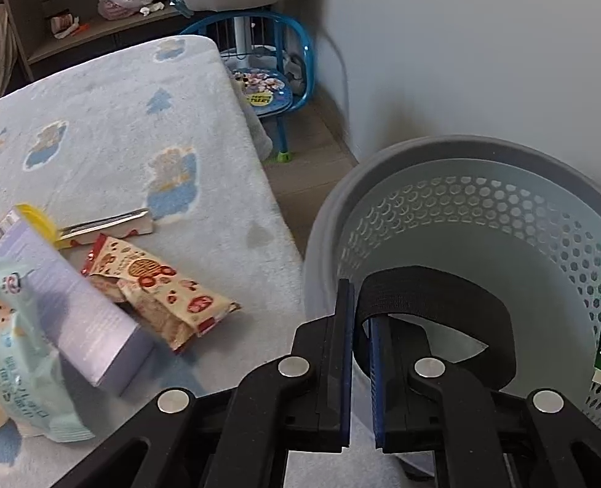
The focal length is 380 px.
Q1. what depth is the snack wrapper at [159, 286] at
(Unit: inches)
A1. 8.0 in.

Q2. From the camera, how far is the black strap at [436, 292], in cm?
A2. 10.3 cm.

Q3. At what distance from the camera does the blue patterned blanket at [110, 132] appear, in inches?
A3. 13.9 in.

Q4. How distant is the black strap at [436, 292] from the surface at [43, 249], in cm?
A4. 22.8 cm.

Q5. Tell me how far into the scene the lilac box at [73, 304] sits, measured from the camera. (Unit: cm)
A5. 18.7 cm.

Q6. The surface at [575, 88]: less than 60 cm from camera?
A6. Yes.

